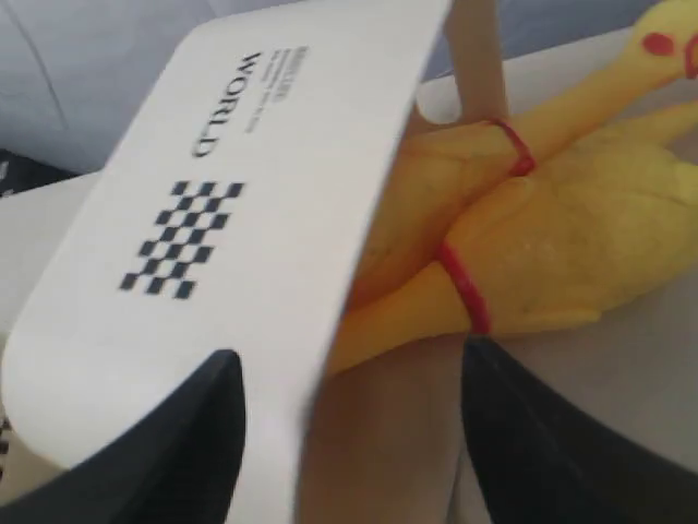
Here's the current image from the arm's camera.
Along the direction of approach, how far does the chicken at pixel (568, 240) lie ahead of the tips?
5.1 inches.
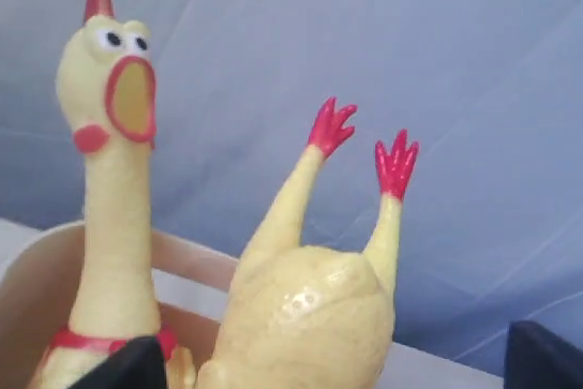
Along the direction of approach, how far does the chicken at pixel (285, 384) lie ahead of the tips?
3.6 inches.
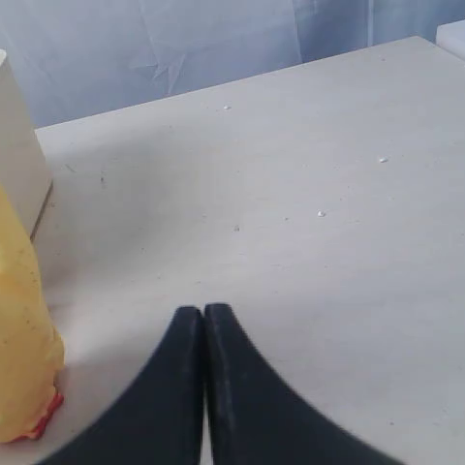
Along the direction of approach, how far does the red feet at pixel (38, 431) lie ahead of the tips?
5.2 inches.
